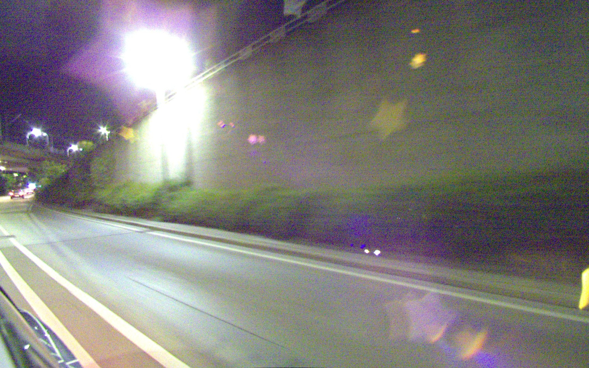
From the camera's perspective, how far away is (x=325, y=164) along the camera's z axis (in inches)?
317

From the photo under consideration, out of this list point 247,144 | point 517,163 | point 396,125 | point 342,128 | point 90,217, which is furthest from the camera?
point 90,217

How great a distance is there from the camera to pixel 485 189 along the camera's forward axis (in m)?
4.81

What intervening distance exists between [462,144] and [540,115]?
4.05 feet

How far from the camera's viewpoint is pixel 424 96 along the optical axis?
6393 mm

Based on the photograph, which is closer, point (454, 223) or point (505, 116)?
point (454, 223)

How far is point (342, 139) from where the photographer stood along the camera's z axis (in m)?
7.67

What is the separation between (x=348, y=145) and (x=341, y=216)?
2.10 metres

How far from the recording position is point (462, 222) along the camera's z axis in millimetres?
4853

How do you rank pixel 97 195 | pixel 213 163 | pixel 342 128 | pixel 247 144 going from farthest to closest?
pixel 97 195
pixel 213 163
pixel 247 144
pixel 342 128

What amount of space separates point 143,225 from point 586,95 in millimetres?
11274

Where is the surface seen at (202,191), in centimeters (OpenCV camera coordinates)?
(-299, 29, 1051)

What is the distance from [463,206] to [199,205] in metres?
7.82

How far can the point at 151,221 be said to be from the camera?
10998mm

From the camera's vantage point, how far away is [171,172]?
41.2 ft

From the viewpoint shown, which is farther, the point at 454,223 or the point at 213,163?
the point at 213,163

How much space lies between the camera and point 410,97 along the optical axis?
6.62 m

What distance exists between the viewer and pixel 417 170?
575 cm

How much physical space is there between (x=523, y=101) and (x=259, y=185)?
600cm

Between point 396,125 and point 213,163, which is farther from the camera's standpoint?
point 213,163

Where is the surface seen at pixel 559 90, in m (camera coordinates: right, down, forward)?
(4.42, -1.47, 5.02)

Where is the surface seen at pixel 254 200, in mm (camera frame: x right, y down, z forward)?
(-953, 447, 8146)

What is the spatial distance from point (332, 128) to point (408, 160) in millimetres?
2098
